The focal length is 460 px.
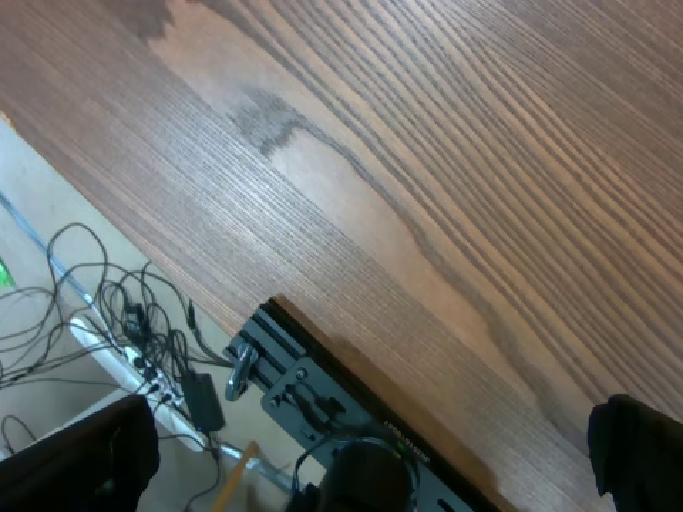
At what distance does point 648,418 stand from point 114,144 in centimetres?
40.6

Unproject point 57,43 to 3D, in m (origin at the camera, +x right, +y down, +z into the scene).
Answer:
(-0.222, -0.168, 0.382)

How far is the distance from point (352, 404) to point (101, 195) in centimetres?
27.1

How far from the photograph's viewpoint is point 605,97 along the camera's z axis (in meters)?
0.248

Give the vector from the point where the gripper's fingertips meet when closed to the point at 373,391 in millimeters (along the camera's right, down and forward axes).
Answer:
(18, 71, 259)

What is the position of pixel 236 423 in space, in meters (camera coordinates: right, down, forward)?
(-0.354, 0.573, 1.614)

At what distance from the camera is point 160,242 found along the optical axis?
0.395 m

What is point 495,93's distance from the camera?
0.884ft

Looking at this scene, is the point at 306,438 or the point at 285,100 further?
the point at 306,438

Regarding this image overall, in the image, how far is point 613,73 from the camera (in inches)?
9.61

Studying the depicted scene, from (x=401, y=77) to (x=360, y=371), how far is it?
0.700ft

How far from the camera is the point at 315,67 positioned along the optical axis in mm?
308

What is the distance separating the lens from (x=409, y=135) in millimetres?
295

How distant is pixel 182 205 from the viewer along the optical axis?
1.235ft

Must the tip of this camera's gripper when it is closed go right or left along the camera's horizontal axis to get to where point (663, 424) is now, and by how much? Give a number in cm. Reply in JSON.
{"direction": "right", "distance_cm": 4.7}

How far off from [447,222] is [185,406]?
63.14 inches

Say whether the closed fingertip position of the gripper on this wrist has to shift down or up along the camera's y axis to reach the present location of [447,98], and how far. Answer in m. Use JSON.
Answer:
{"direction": "up", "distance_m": 0.131}

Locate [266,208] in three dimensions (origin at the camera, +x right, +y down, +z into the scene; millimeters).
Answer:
(-54, -35, 349)

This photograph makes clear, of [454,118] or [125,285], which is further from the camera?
[125,285]

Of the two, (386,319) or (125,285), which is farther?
(125,285)

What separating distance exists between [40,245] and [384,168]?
1790mm

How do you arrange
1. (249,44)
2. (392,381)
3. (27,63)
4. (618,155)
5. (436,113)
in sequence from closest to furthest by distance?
(618,155)
(436,113)
(249,44)
(392,381)
(27,63)

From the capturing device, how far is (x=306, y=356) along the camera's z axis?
0.343 m

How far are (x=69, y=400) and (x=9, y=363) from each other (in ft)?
1.006

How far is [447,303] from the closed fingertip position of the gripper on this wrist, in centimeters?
22.9

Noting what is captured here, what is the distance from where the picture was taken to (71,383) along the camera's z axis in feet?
6.078

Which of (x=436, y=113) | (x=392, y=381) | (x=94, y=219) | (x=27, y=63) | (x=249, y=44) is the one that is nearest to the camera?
(x=436, y=113)
